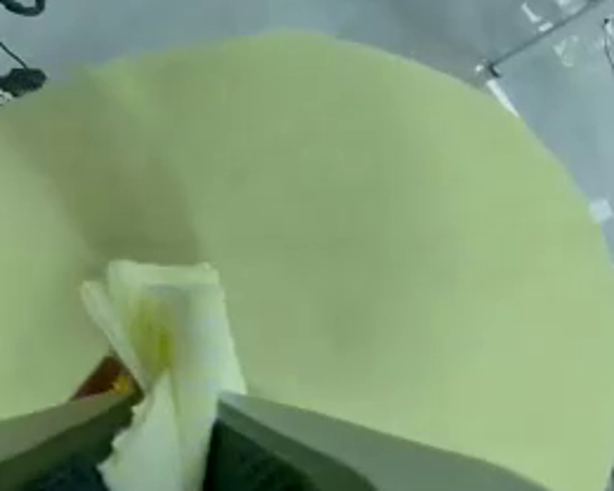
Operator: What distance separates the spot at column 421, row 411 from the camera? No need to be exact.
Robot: 7 in
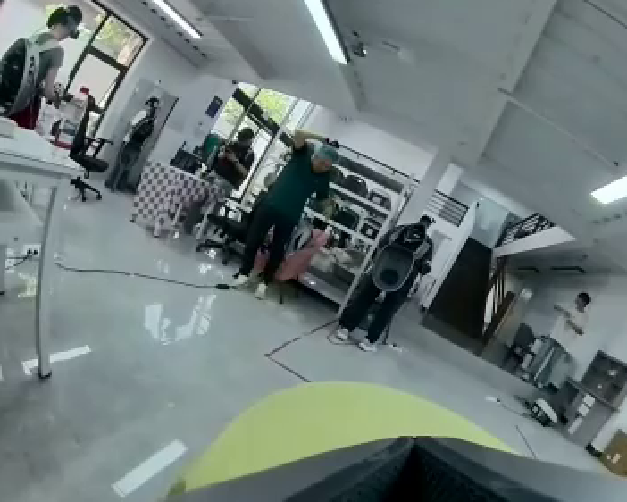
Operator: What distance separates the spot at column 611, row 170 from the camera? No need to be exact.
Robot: 63 in
